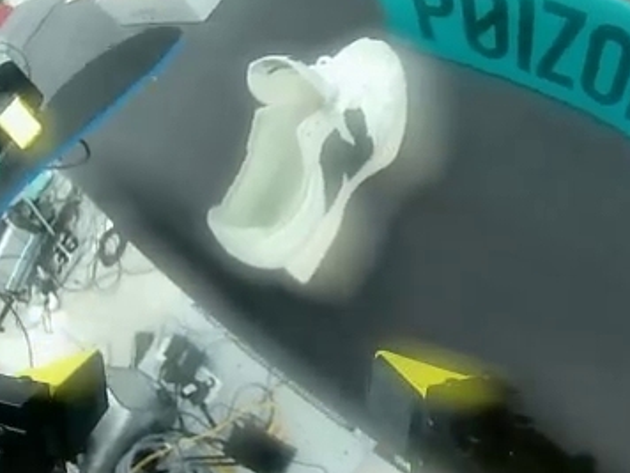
Length of the straight line joining the spot at pixel x=122, y=319 and the spot at pixel x=39, y=222 in inches? -> 36.6 inches
Assess if the spot at pixel x=122, y=319 is at a larger distance from the camera than the spot at pixel x=105, y=162. Write 1 for yes and 0 for no. -> 1
What distance separates the spot at pixel x=105, y=162 from the spot at pixel x=453, y=204 in inches? -> 22.0 inches
What distance separates the spot at pixel x=61, y=286 from the camera in inches? -> 64.9 inches
is the spot at pixel x=457, y=280 behind the spot at pixel x=25, y=50 depth-wise
Write 1 for yes and 0 for no. -> 0
Quick check: how far is the spot at pixel x=25, y=50 from the spot at pixel x=457, y=280 in inches? -> 74.2 inches
Distance from camera to the spot at pixel x=39, y=222: does it exceed 50 inches? Write 1 for yes and 0 for no. -> 1
